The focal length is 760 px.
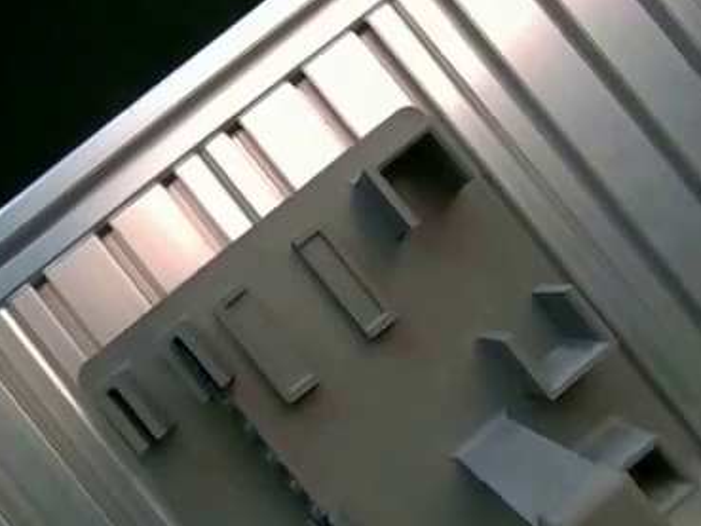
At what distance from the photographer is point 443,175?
0.352m

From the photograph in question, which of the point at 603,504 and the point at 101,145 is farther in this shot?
the point at 101,145

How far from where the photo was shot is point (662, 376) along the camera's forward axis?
0.372 metres

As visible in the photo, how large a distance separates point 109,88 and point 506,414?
37.86 inches

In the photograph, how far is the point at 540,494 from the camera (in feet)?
0.817

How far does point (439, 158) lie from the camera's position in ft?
1.109

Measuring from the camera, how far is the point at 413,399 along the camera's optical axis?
1.162ft

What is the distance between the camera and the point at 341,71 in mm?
367

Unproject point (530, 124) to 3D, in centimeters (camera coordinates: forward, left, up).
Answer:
(37.2, -8.6, 6.7)

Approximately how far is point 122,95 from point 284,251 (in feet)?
2.908

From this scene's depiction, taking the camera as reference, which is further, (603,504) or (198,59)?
(198,59)

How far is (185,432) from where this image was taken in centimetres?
34.6

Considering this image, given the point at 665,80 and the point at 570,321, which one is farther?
the point at 665,80

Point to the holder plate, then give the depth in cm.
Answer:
(441, 384), 35.6 cm

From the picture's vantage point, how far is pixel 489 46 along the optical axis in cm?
37.3

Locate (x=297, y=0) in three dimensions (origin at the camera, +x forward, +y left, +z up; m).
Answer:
(0.366, 0.026, 0.127)

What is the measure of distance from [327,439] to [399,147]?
13.8 cm

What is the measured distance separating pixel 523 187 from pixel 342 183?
0.087 metres
